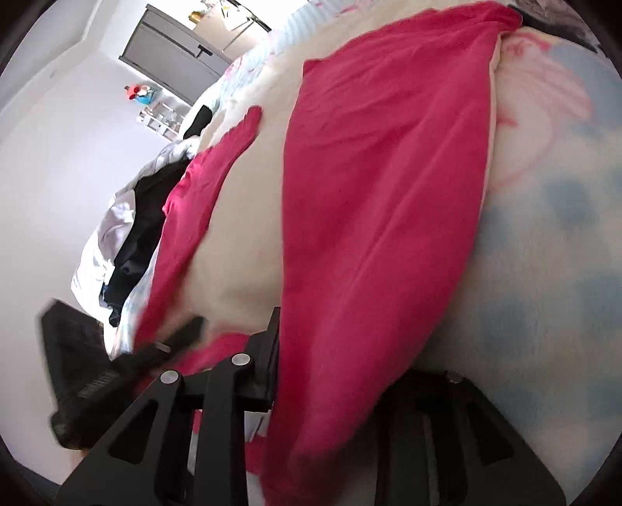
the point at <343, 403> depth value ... 6 cm
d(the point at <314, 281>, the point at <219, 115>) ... 64 cm
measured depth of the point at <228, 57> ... 166 cm
